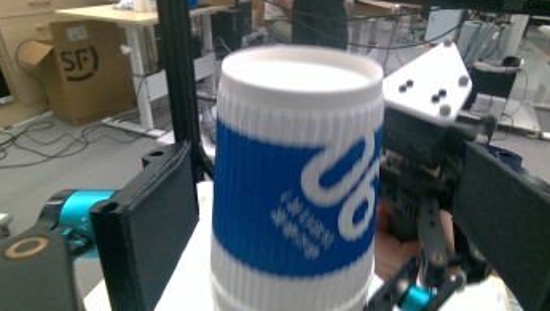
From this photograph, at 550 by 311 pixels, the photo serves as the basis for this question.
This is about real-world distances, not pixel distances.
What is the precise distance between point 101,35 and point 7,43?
54.0 centimetres

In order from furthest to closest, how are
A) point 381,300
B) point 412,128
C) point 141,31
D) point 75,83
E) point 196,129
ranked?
point 75,83 > point 141,31 > point 196,129 > point 412,128 > point 381,300

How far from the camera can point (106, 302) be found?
19.19 inches

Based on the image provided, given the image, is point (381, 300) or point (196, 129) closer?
point (381, 300)

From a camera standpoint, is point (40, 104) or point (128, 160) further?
point (40, 104)

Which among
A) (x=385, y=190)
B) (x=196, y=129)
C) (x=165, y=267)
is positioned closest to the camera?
(x=165, y=267)

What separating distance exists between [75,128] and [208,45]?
1105 millimetres

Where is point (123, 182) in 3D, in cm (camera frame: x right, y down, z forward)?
(-77.1, 13.9, 180.7)

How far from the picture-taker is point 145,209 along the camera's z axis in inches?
2.82

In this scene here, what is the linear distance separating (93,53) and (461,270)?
2542 millimetres

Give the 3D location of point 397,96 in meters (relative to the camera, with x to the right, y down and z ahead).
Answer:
(0.072, -0.034, 0.197)

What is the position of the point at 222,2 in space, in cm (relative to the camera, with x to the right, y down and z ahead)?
(-36.5, -107.9, 245.0)

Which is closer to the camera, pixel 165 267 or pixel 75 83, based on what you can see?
pixel 165 267

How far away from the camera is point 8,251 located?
6.3 cm

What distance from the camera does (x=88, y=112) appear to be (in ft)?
7.785

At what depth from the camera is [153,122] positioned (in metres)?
2.388

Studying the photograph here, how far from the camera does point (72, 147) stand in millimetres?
2115

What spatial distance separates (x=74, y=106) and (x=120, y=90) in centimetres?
31.5

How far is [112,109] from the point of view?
2.483 metres

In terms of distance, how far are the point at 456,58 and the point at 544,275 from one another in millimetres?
183

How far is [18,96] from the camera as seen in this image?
2.322 metres

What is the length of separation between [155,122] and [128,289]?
2.463m

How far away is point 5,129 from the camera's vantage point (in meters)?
2.281
